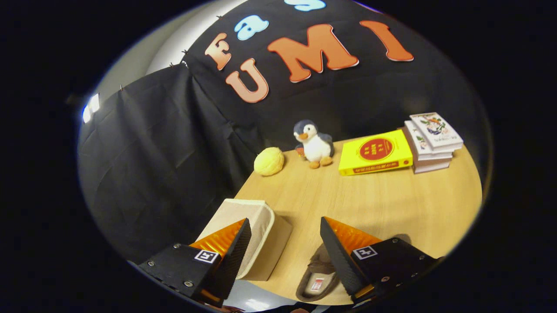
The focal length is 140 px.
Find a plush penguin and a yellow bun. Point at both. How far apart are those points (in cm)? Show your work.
Plush penguin: pixel (316, 141), depth ≈ 58.8 cm
Yellow bun: pixel (270, 160), depth ≈ 70.0 cm
Gap across the image ≈ 22.2 cm
Depth gap = 70.0 − 58.8 = 11.2 cm
Distance = √(gap across the image² + depth gap²) = √(22.2² + 11.2²) = 24.9 cm
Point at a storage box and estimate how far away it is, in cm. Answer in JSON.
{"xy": [271, 228], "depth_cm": 32.4}
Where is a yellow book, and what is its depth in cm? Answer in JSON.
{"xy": [377, 152], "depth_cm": 42.5}
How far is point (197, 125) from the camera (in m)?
0.970
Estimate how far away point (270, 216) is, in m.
0.327
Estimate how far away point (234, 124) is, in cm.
113.7
